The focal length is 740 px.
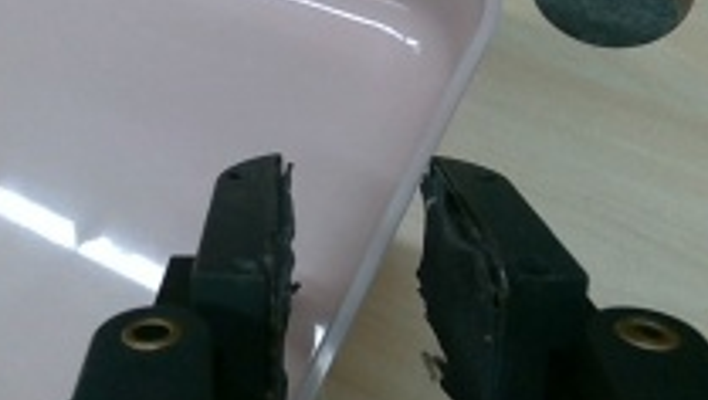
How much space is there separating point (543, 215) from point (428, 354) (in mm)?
51

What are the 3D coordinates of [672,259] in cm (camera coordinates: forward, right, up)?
(20.8, 8.5, -1.6)

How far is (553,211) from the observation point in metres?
0.214

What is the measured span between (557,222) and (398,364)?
0.060 meters

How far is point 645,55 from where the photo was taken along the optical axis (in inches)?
9.02

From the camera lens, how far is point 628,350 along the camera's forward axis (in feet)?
0.232

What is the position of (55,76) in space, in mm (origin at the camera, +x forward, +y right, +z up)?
(169, -71, 30)

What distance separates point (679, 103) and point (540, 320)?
0.172m

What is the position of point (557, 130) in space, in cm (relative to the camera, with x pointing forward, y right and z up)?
(22.2, 5.9, 2.1)

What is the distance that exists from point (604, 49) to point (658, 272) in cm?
7.0

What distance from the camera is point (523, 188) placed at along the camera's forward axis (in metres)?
0.217

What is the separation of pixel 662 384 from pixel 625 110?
0.562ft

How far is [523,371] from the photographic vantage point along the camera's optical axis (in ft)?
0.244

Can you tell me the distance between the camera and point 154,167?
164 mm

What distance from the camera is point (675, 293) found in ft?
0.671

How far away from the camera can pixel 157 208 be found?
0.528 ft

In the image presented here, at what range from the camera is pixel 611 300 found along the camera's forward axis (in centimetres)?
20.5
